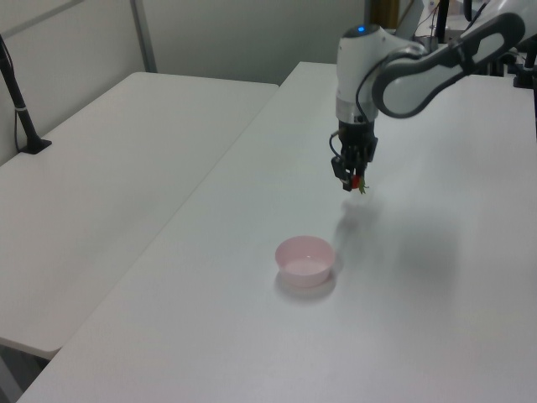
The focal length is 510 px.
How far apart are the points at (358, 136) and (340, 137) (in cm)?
4.5
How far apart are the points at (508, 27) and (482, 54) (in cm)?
5.3
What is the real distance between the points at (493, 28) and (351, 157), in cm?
37.9
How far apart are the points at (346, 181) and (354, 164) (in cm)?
4.6
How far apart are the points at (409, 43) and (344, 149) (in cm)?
24.8
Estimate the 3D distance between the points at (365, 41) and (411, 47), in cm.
8.9
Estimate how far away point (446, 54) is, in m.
0.838
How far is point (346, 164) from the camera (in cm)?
111.3
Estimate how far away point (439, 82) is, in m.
0.862
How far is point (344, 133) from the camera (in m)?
1.060
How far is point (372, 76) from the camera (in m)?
0.968
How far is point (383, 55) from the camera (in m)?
0.956
